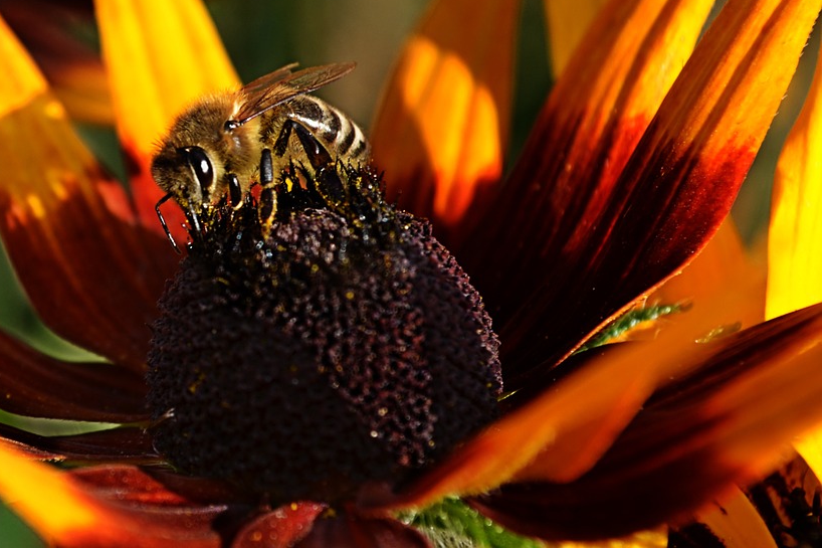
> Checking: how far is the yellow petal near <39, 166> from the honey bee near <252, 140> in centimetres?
1.6 centimeters
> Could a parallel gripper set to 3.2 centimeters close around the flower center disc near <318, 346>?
yes
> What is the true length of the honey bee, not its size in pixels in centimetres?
1.3 centimeters
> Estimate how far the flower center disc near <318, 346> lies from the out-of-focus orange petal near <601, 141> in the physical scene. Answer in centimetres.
2.3 centimeters
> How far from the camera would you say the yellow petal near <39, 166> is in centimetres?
14.9 centimeters
